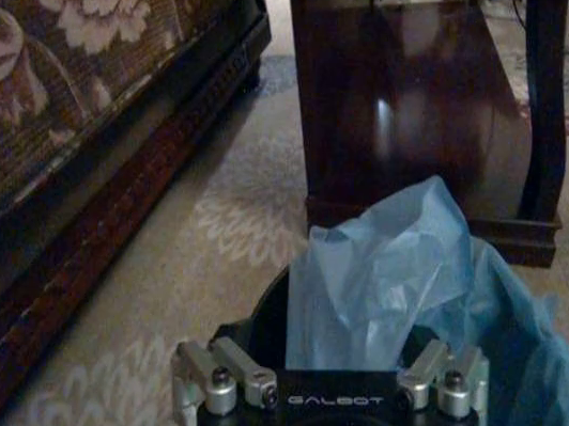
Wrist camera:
Between the surface at (x=550, y=237) and the surface at (x=114, y=196), which is at greater depth?
That would be the surface at (x=114, y=196).
What's the distance from my viewpoint to the surface at (x=33, y=387), in centimetres? A rough figure will do.
That's 60 centimeters.
From the camera, how far is the surface at (x=98, y=199), in centimetres? A rough figure will do.
Its depth is about 64 centimeters.
I'd like to know the distance between the surface at (x=98, y=199) and the surface at (x=344, y=177). (Unit: centimetres) A rough figure will do.
I get 46 centimeters.
Need depth of the surface at (x=131, y=391) from the camera. (Unit: centimetres) A rough figure will do.
That's 57 centimeters.
How far are the surface at (x=33, y=387) and the surface at (x=9, y=178) from each other, in centimetres? A rough figure will do.
Around 33 centimeters.
distance camera the surface at (x=344, y=177)
(Unit: centimetres) A rough figure will do.
71 centimeters or so.
